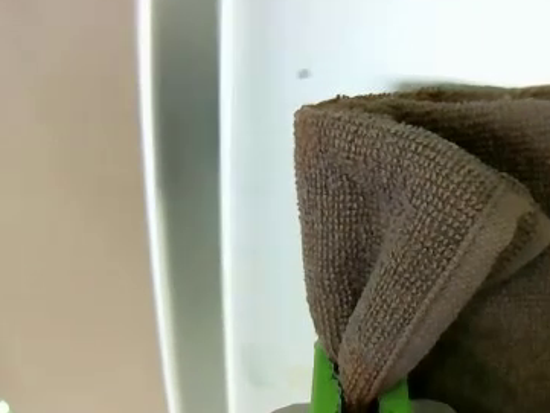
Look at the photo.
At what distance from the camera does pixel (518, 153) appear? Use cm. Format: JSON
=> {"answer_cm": 12.2}
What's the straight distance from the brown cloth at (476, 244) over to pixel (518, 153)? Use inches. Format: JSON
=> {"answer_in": 1.3}
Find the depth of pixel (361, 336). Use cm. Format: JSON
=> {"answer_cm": 11.5}
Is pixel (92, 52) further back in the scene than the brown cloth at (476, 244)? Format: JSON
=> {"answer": true}
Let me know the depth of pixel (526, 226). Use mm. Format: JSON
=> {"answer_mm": 115}
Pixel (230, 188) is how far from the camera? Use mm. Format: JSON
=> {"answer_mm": 210}
